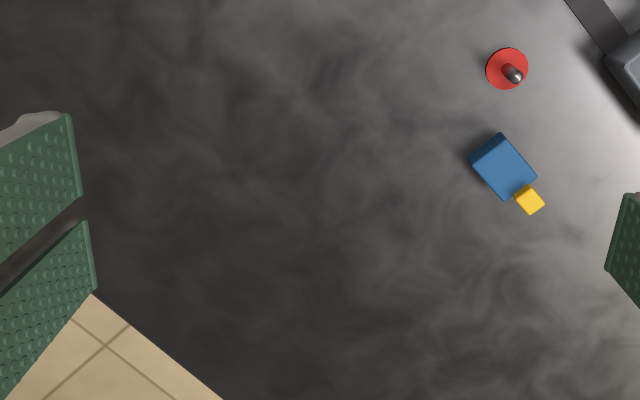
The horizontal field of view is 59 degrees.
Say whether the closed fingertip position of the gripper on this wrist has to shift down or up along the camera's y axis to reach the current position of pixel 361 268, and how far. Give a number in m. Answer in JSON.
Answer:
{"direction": "down", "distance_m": 0.058}

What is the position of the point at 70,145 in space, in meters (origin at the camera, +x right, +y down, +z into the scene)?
(-0.074, -0.016, 0.167)

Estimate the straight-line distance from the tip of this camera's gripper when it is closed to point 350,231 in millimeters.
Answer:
331

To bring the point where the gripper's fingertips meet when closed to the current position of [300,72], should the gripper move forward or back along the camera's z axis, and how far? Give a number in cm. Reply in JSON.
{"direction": "forward", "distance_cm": 27.3}

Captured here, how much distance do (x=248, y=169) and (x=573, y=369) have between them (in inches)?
14.64

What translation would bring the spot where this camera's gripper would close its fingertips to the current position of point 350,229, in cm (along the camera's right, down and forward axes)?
(2.0, 2.1, 32.9)

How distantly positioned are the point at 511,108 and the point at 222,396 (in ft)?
1.34

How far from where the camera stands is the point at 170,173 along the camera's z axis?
1.619 ft

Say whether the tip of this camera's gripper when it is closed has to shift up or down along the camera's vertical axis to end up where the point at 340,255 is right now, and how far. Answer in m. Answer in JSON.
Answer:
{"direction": "down", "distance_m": 0.045}

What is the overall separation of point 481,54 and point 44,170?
36.0 cm

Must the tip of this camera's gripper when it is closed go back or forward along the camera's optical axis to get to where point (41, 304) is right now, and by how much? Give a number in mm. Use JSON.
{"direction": "back", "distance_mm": 20}

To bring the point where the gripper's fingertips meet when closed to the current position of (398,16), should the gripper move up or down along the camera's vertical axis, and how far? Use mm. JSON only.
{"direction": "up", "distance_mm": 145}

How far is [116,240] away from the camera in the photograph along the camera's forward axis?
526 millimetres

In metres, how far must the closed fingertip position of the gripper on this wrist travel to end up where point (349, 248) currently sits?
0.34

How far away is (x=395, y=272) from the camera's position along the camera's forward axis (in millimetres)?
520

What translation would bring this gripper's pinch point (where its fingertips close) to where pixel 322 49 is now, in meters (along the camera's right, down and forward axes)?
(-0.006, -0.124, 0.265)

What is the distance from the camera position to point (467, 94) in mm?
447

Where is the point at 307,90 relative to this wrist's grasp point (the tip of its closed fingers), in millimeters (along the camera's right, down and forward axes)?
(-18, -94, 279)

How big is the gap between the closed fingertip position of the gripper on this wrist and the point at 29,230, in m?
0.09

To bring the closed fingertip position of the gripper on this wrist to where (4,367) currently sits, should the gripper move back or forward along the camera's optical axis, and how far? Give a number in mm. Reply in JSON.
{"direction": "back", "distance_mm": 36}
